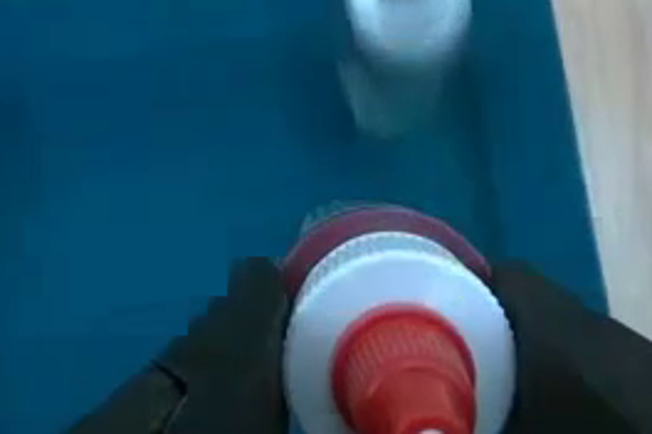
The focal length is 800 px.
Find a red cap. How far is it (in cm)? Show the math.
Location: (401, 356)
Opposite edges: (334, 393), (472, 393)
Span in the image = 472 - 334 = 138 px
True span ≈ 1.4 cm
Depth = focal length × true span / span in the image = 800 × 1.4 / 138 = 8.1 cm
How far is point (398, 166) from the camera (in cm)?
26.8
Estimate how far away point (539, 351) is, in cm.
8.1
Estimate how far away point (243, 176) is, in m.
0.271
